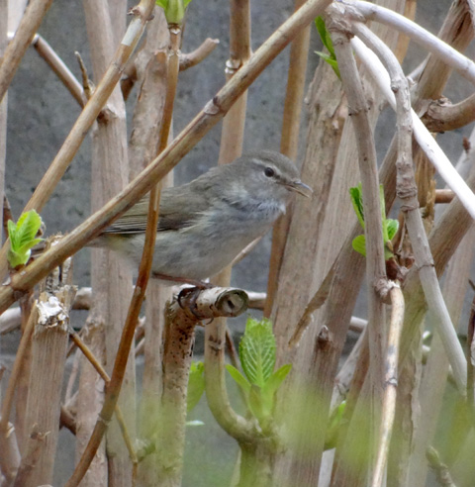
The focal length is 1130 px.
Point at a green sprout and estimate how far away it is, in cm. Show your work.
Position in the image: (258, 368)
Opposite edges: (256, 320), (261, 424)
Span in pixels = √((261 - 256)² + (424 - 320)²) = 104 px
Real span ≈ 4.4 cm
Distance = focal length × real span / span in pixels = 1130 × 4.4 / 104 = 47.8 cm
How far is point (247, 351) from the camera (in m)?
0.470
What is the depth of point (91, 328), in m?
0.607
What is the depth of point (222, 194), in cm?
66.2
